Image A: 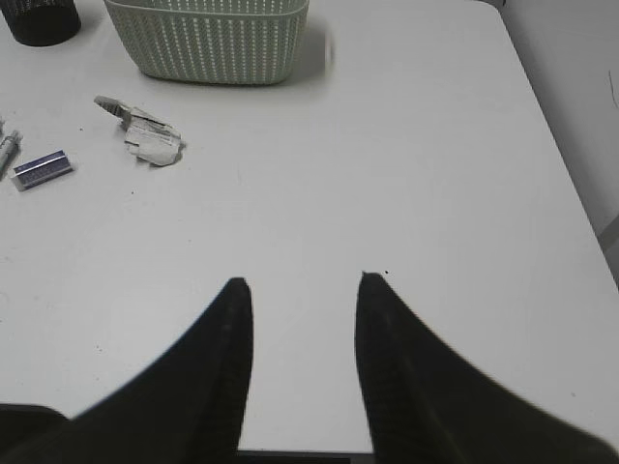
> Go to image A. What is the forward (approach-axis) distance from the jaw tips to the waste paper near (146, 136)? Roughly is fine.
Around 35 centimetres to go.
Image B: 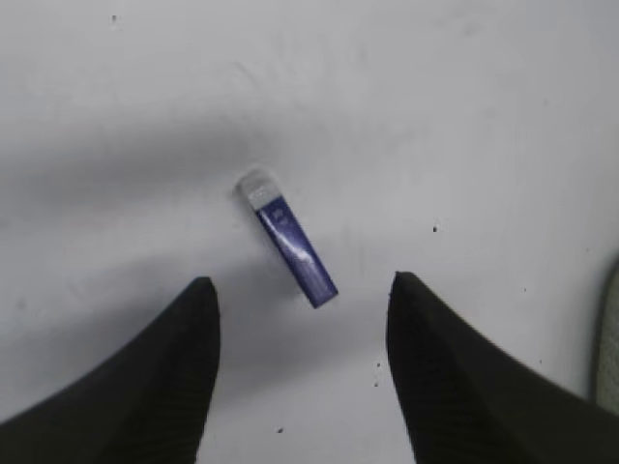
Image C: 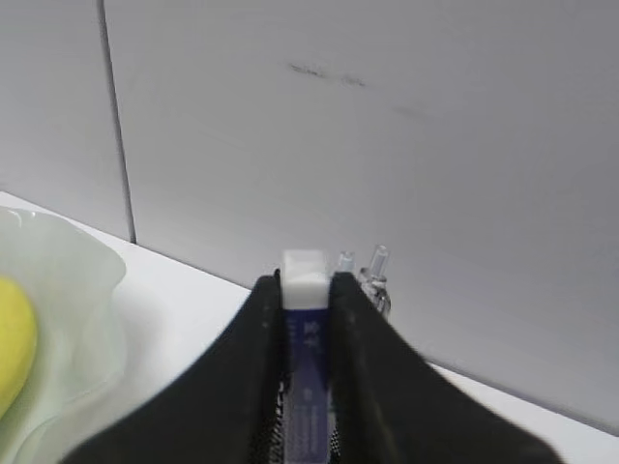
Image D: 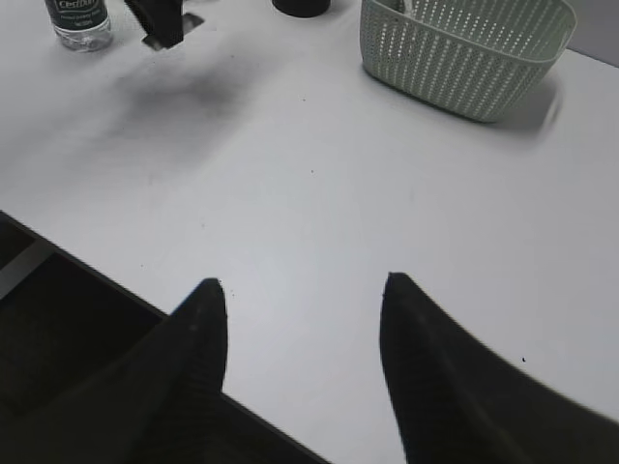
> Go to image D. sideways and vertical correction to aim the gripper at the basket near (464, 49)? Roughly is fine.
15 centimetres to the right and 3 centimetres up in the gripper's frame.
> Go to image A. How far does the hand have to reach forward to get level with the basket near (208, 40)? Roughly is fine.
The basket near (208, 40): 39 centimetres.
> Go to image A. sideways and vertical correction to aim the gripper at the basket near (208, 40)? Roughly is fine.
9 centimetres to the left and 4 centimetres up should do it.
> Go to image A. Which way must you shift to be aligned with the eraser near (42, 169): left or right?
I'd say left.
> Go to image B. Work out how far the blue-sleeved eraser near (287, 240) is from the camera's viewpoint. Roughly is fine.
I'd say 16 centimetres.
